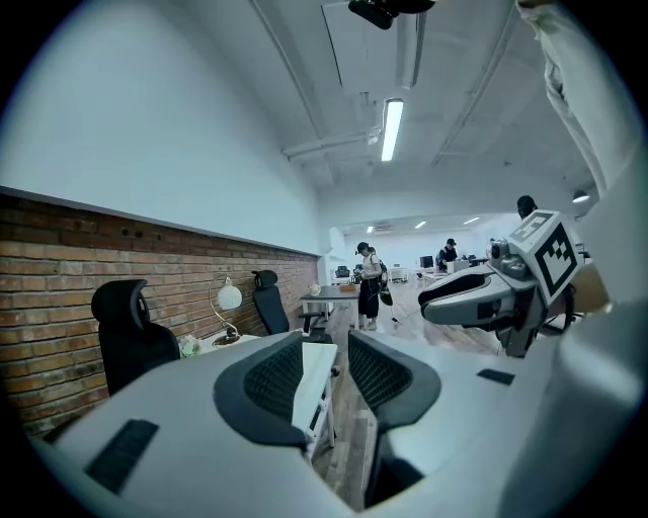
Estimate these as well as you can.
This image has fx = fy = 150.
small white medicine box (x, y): no small white medicine box visible
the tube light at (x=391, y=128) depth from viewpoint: 1.49 meters
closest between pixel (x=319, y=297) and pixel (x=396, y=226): pixel (x=319, y=297)
